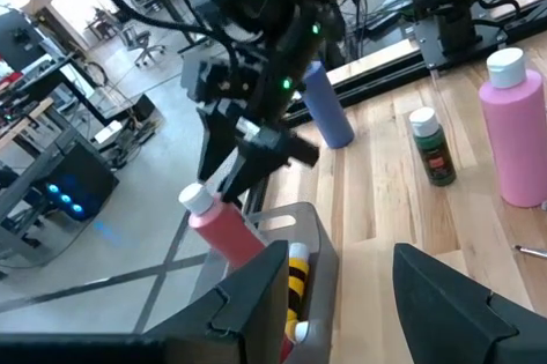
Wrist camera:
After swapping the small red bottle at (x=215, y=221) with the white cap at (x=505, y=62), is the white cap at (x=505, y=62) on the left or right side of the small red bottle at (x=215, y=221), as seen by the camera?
Left.
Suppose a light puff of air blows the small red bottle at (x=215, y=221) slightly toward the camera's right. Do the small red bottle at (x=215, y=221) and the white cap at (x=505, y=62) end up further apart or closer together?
Closer together.
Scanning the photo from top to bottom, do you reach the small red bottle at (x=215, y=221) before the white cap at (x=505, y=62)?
No.
